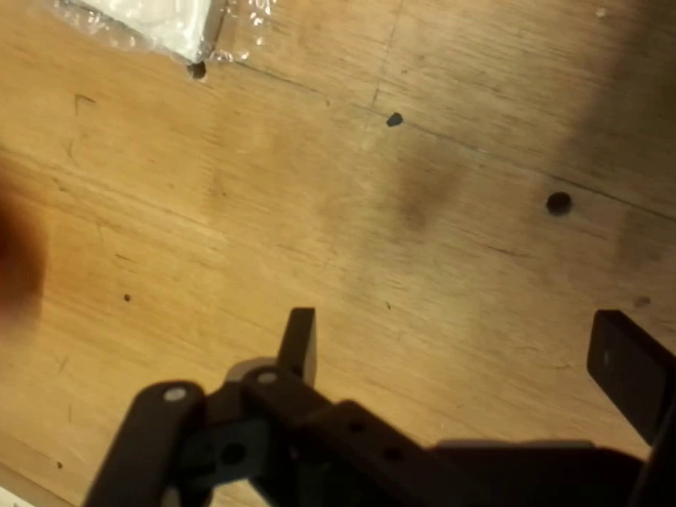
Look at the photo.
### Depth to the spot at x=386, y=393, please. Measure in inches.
It's 10 in away.

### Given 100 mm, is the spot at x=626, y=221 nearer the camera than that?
no

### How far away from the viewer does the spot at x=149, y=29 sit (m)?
The depth is 0.22 m.

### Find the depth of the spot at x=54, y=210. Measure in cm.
Approximately 29 cm.

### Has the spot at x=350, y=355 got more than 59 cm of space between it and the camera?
no

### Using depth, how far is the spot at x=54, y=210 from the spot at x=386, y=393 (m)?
They're about 0.20 m apart.

